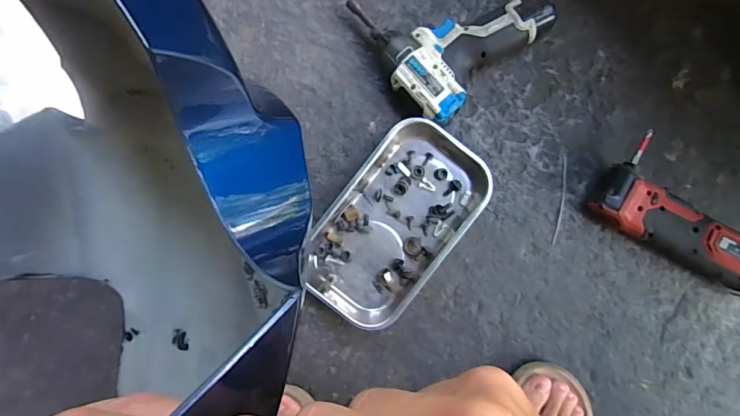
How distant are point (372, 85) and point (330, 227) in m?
0.180

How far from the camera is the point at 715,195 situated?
517 millimetres

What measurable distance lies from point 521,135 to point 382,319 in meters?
0.275

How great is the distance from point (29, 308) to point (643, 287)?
2.423 ft

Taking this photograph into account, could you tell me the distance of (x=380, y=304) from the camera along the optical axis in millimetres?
537

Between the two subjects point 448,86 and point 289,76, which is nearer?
point 448,86

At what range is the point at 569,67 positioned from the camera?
540 mm

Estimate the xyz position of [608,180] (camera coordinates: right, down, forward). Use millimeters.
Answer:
(279, -32, 520)

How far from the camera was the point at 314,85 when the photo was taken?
57.2 cm

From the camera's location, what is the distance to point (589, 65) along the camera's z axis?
537 mm

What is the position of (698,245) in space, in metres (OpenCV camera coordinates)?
(0.361, 0.042, 0.480)

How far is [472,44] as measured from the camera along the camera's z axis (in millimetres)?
513

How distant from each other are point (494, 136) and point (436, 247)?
0.504 feet

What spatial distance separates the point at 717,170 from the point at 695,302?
159mm

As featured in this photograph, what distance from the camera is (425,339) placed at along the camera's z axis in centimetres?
55.4

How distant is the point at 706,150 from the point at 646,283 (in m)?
0.171

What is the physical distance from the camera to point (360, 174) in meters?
0.524

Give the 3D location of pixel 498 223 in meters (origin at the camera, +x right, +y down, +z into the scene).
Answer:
(0.157, 0.019, 0.550)

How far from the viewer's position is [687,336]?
0.525 meters
